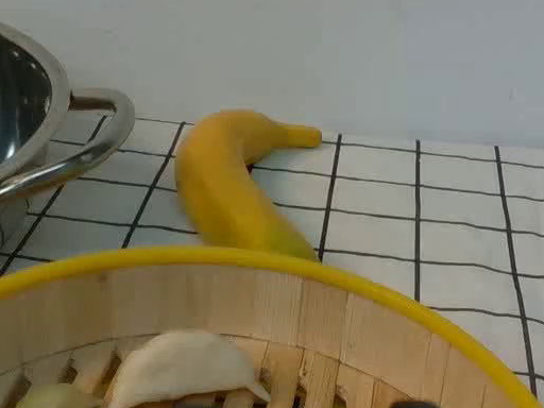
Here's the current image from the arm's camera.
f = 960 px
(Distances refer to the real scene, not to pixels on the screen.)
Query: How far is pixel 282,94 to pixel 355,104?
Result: 45 millimetres
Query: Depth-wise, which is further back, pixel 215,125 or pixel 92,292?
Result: pixel 215,125
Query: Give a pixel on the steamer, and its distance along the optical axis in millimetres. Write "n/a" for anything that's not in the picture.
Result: 213,303, 376 millimetres
